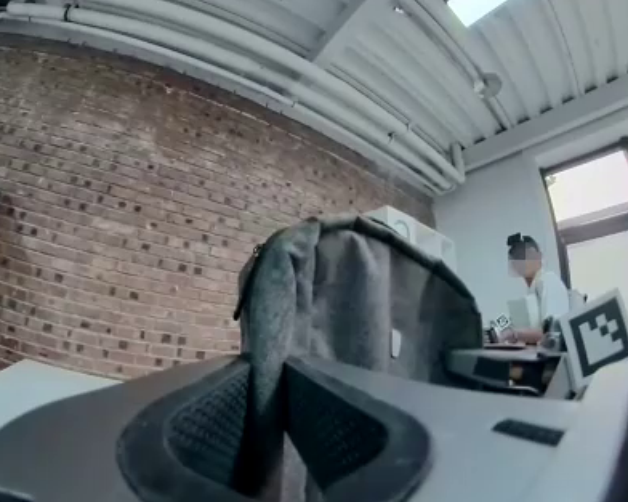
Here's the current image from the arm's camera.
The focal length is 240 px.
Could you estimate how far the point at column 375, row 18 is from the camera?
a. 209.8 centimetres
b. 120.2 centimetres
b
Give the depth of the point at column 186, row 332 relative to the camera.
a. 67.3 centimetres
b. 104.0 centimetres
b
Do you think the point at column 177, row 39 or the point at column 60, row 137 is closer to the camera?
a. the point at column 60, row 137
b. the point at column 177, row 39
a
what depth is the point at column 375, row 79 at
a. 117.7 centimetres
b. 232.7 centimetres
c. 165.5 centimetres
c
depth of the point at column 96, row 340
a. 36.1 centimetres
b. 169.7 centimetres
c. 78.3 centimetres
c
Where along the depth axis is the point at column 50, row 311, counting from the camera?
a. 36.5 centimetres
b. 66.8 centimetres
b
